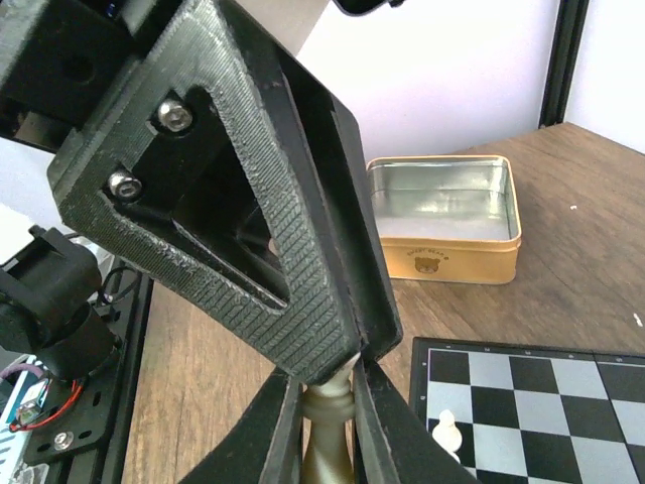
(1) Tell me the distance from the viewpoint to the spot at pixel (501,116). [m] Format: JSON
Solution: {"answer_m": 0.719}
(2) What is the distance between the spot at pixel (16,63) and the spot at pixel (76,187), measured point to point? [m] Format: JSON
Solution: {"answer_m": 0.027}
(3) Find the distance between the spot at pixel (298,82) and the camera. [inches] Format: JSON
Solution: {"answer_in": 4.4}
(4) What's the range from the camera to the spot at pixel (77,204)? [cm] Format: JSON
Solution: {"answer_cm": 9.3}
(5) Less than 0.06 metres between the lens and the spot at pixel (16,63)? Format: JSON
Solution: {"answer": false}
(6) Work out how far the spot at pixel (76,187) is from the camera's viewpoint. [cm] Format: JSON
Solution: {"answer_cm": 9.2}
